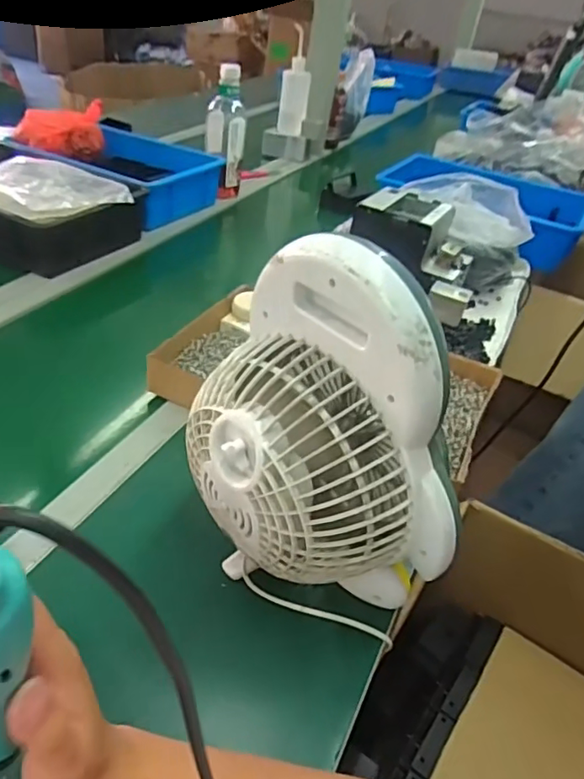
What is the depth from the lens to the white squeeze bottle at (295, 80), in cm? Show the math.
Edges: (301, 26), (287, 137)
Actual size across the view ≈ 29.8 cm
Size in the image = √((301 − 287)² + (137 − 26)²) = 112 px
Focal length ≈ 560 px
Depth = focal length × actual size ÷ size in the image = 560 × 29.8 ÷ 112 = 149.0 cm
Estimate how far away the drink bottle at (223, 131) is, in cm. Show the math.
Edges: (225, 63), (225, 198)
Actual size across the view ≈ 29.5 cm
Size in the image = 198 − 63 = 135 px
Depth = focal length × actual size ÷ size in the image = 560 × 29.5 ÷ 135 = 122.4 cm
